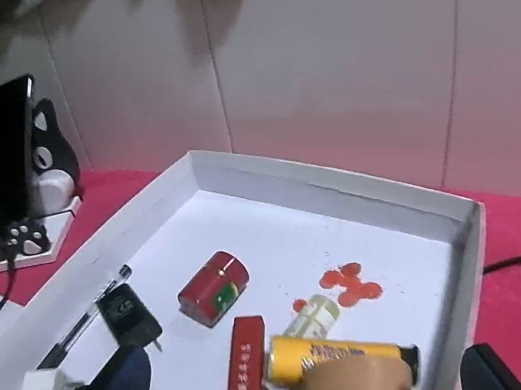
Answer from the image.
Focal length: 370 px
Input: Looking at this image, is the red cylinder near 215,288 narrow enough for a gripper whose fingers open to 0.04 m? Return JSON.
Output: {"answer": true}
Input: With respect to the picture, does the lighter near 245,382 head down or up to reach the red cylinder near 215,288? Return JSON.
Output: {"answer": "up"}
